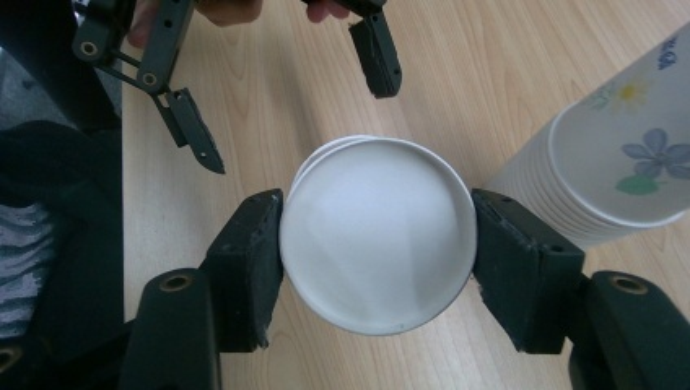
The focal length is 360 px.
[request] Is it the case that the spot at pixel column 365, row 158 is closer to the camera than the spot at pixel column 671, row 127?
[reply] Yes.
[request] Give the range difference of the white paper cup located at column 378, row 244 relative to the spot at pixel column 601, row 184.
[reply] About -6.4 centimeters.
